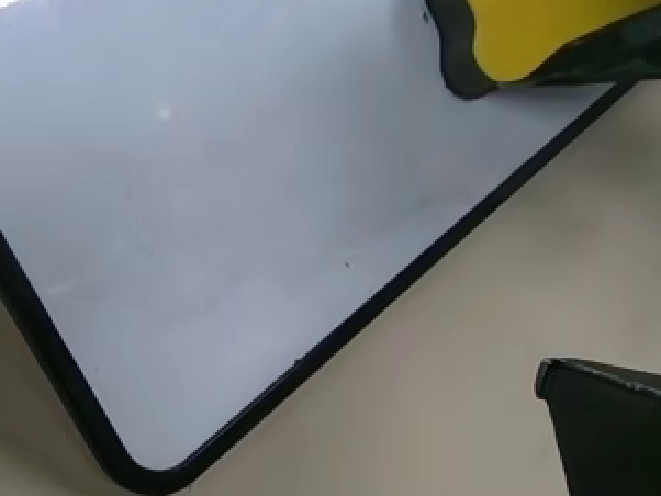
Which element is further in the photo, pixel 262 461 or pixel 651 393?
pixel 262 461

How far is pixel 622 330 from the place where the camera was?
8.00 inches

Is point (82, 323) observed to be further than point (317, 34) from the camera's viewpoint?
No

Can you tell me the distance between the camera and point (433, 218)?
18.1 centimetres

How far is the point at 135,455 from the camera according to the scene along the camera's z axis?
0.122 metres

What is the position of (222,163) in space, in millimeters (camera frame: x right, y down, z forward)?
(-18, -14, 143)

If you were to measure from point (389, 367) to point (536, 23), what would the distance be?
0.081m

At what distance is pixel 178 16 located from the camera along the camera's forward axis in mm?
139

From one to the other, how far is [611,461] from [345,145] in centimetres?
8.7

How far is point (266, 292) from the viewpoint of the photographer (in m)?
0.146

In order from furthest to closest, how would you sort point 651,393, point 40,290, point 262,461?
point 262,461 → point 40,290 → point 651,393

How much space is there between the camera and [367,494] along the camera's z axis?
15.8 centimetres

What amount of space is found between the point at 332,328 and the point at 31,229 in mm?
59

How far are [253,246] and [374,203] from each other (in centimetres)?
3.3

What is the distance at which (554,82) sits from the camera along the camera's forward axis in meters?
0.208

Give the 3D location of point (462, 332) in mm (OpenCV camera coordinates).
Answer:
(27, 18, 189)

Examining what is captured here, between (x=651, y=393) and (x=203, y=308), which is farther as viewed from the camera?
(x=203, y=308)

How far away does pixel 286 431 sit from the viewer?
0.528ft

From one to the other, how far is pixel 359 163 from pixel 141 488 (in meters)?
0.075

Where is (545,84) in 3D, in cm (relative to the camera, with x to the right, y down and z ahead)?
(4.8, -3.7, 21.1)

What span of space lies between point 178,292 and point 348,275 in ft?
0.125

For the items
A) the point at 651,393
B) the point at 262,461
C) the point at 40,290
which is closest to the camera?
the point at 651,393

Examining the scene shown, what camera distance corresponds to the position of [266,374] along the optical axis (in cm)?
14.2
